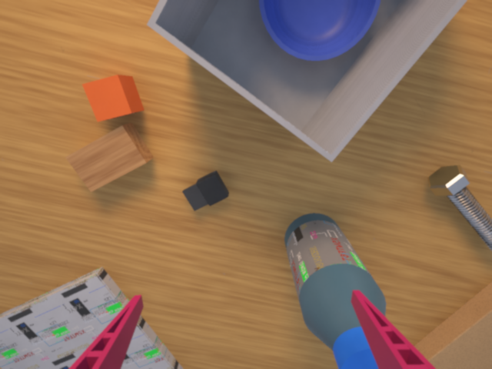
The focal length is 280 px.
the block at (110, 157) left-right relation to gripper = Left.
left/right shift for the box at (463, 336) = Right 21.6 cm.
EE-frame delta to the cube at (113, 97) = Left 9.3 cm, up 7.5 cm and forward 11.3 cm.
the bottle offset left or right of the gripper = Right 5.1 cm.
